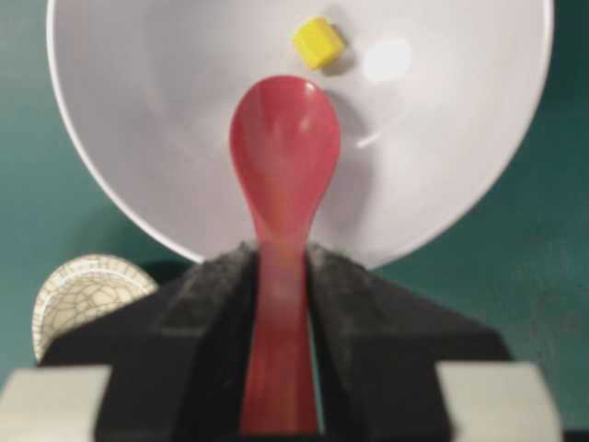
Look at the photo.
**Question:** Estimate the distance from the camera to the bowl at <138, 111>. (Unit: centimeters)
**Answer:** 21.4 cm

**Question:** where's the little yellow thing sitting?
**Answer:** in the white bowl

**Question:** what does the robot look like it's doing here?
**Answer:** It seems to be using a red spoon to scoop up a small yellow piece.

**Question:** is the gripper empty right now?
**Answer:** No, it's holding something red.

